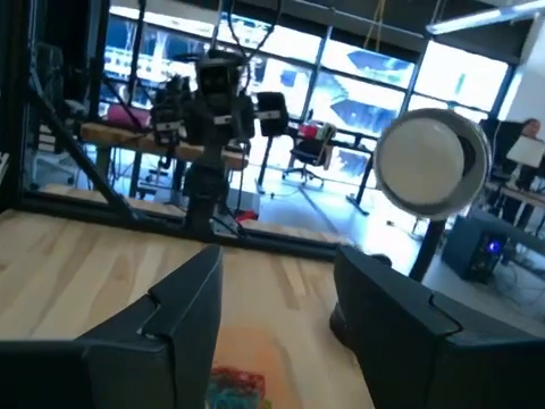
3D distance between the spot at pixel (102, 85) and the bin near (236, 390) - 228 centimeters.
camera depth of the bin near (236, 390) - 38 centimeters.
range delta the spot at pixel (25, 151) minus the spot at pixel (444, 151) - 26 centimeters.
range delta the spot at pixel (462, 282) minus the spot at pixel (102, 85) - 107 centimeters.
